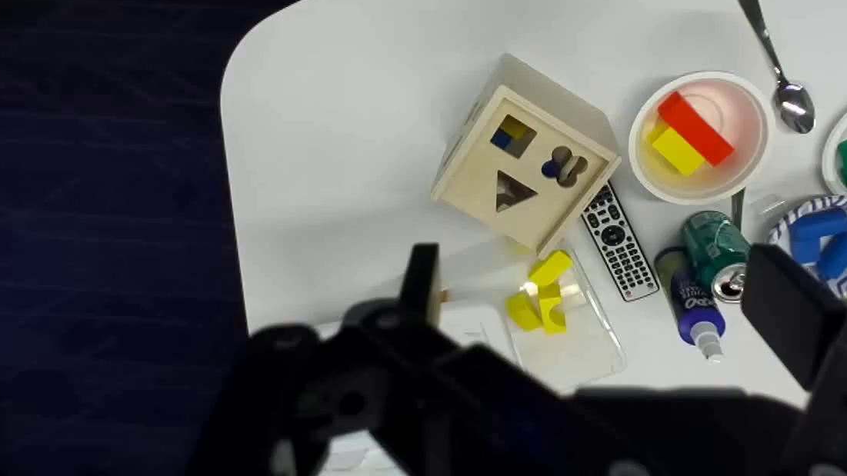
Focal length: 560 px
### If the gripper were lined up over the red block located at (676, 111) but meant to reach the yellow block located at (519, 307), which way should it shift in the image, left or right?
Left.

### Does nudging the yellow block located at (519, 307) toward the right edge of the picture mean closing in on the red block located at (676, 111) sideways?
Yes.

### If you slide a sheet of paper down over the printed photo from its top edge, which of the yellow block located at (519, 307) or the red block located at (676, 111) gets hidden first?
The red block.

